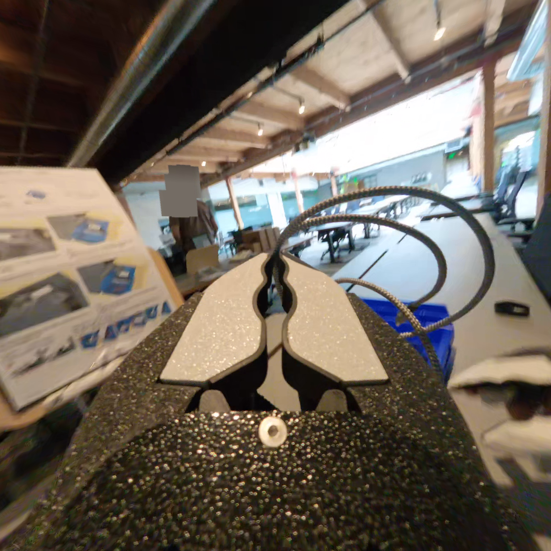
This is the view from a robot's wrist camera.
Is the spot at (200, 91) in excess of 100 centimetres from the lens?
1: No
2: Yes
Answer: 2
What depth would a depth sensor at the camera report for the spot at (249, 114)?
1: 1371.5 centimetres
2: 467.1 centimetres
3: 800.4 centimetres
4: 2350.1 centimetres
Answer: 2
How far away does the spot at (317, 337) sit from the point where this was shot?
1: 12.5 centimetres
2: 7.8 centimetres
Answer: 2
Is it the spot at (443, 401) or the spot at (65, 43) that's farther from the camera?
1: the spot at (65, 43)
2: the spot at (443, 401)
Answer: 1
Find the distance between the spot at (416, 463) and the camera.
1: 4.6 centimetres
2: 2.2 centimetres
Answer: 1
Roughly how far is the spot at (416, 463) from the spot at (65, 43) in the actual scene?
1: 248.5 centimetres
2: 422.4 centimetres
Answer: 2
